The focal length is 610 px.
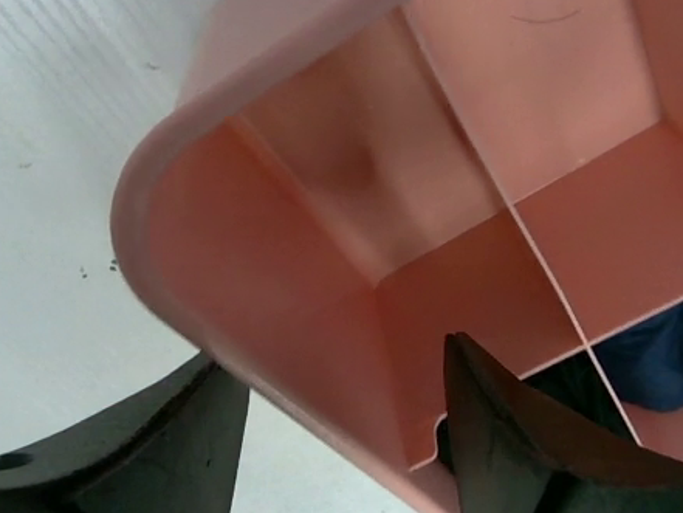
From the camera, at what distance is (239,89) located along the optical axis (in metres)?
0.09

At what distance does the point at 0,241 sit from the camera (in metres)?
0.20

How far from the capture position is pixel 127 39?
164mm

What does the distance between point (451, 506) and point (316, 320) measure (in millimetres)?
68

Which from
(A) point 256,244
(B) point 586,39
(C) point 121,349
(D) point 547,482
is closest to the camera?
(D) point 547,482

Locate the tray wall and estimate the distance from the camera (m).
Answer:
[281,281], 0.150 m

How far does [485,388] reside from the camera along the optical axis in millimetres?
103

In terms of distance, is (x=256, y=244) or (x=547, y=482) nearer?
(x=547, y=482)

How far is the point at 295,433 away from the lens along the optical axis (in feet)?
0.93

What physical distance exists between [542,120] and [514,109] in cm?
1.1

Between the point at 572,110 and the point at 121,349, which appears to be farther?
the point at 121,349

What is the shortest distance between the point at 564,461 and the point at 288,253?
0.10m

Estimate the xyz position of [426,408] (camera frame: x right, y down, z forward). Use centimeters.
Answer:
(2.5, 4.4, 17.5)

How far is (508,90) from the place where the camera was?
0.604 ft

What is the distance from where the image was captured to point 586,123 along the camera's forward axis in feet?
0.64

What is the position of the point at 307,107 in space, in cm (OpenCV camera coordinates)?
(-1.0, -4.3, 17.9)

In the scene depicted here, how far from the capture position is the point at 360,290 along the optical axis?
0.678 ft
